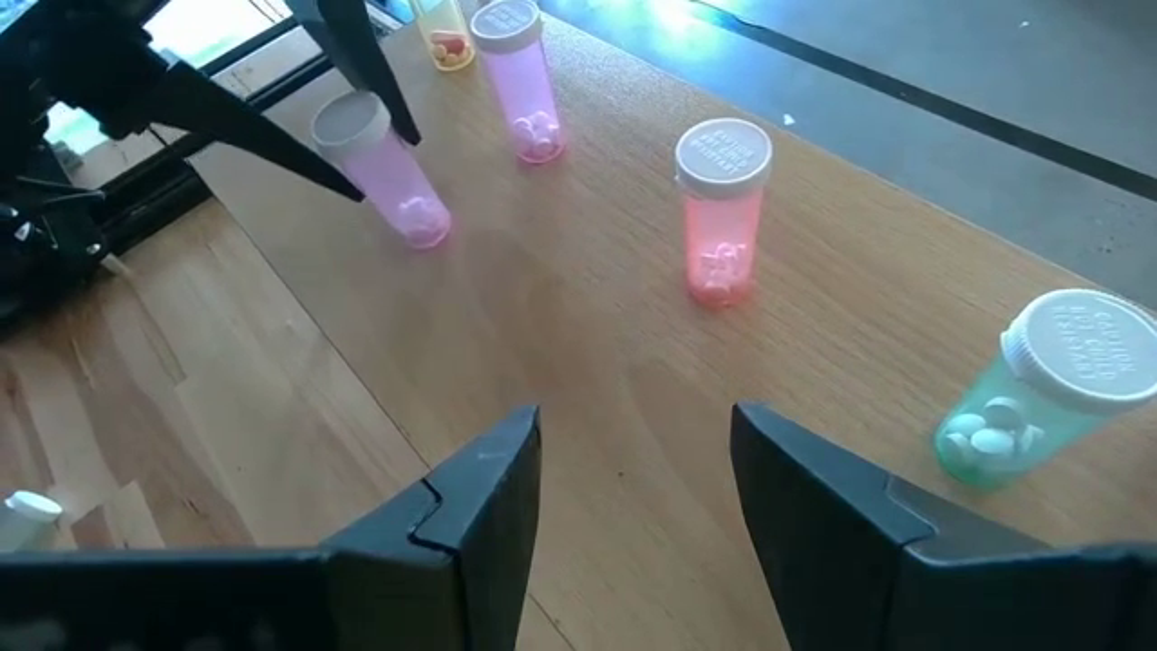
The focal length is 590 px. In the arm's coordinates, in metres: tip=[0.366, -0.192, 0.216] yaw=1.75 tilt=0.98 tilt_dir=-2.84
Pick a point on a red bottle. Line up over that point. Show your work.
Red bottle: pixel (722, 208)
Spot straight below the gripper: (674, 537)
Gap right in the picture ≈ 0.023 m
Gap up in the picture ≈ 0.075 m
Picture right, in the arm's axes = (cos(yaw), sin(yaw)) = (cos(1.75), sin(1.75)) = (-0.178, 0.984)
Picture up, in the arm's axes = (-sin(yaw), cos(yaw)) = (-0.984, -0.178)
Move = gap right · picture right + gap up · picture up = 0.023 · (-0.178, 0.984) + 0.075 · (-0.984, -0.178) = (-0.078, 0.009) m
New position = tip + move = (0.366, -0.192) + (-0.078, 0.009) = (0.288, -0.183) m
Length of the move = √((-0.078)² + 0.009²) = 0.079 m
Lined up before moving (within 0.02 m)? 0.079 ≥ 0.02, so no
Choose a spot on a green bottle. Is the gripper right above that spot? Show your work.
Green bottle: pixel (1040, 387)
Spot straight below the gripper: (674, 537)
Gap right in the picture ≈ 0.079 m
Gap up in the picture ≈ 0.010 m
Picture right, in the arm's axes = (cos(yaw), sin(yaw)) = (cos(1.75), sin(1.75)) = (-0.178, 0.984)
Picture up, in the arm's axes = (-sin(yaw), cos(yaw)) = (-0.984, -0.178)
Move = gap right · picture right + gap up · picture up = 0.079 · (-0.178, 0.984) + 0.010 · (-0.984, -0.178) = (-0.024, 0.076) m
New position = tip + move = (0.366, -0.192) + (-0.024, 0.076) = (0.342, -0.116) m
Length of the move = √((-0.024)² + 0.076²) = 0.080 m
Lined up (within 0.02 m)? 0.080 ≥ 0.02, so no
